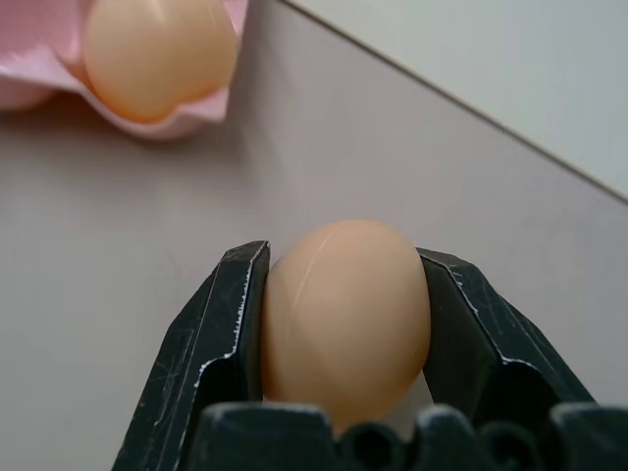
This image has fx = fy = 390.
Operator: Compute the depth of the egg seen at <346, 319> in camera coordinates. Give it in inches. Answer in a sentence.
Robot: The depth of the egg seen at <346, 319> is 2.8 in.
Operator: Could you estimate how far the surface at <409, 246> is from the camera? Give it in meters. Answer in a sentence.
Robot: The surface at <409, 246> has a depth from the camera of 0.086 m.
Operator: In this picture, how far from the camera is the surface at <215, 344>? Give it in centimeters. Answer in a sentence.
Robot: Seen from the camera, the surface at <215, 344> lies at a depth of 6.0 cm.
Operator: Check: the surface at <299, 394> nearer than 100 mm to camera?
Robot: yes
